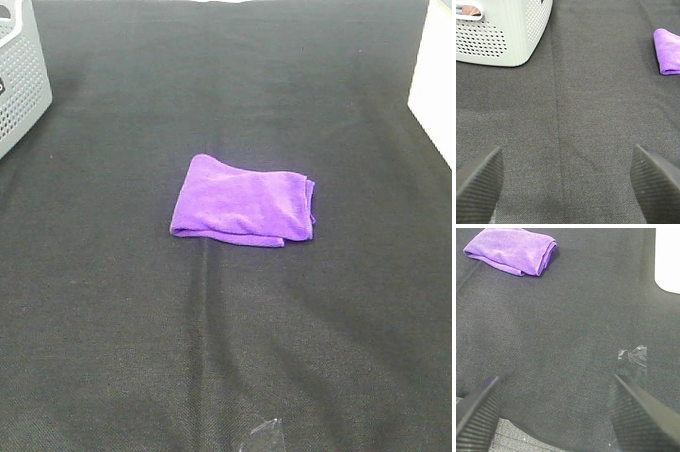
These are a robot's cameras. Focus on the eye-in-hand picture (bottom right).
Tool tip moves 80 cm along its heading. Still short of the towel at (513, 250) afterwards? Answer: No.
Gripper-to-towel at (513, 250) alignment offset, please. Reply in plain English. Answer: 7.8 cm to the left and 5.7 cm up, then it's aligned.
